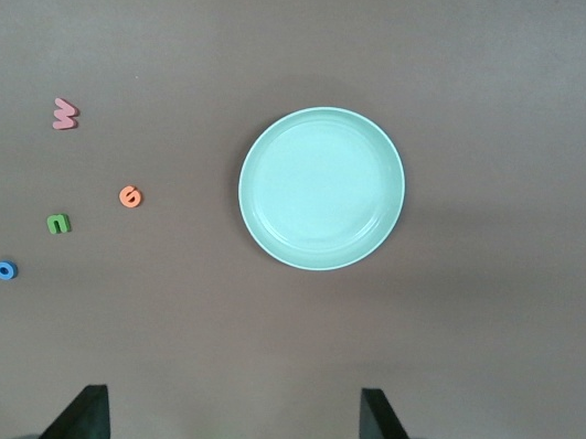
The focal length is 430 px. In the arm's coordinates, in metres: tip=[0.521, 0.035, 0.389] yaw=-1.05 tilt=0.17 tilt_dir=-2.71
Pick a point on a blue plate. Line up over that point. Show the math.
Blue plate: at (321, 180)
Spot straight below the gripper: (258, 203)
Error right in the picture ≈ 0.078 m
Error up in the picture ≈ 0.028 m
Picture right, in the arm's axes = (cos(yaw), sin(yaw)) = (cos(-1.05), sin(-1.05)) = (0.498, -0.867)
Picture up, in the arm's axes = (-sin(yaw), cos(yaw)) = (0.867, 0.498)
Move = error right × picture right + error up × picture up = 0.078 × (0.498, -0.867) + 0.028 × (0.867, 0.498) = (0.063, -0.054) m
Goal = tip + move = (0.521, 0.035) + (0.063, -0.054) = (0.584, -0.019) m
Length of the move = √(0.063² + (-0.054)²) = 0.083 m
Lined up to begin with (within 0.02 m)? 0.083 ≥ 0.02, so no
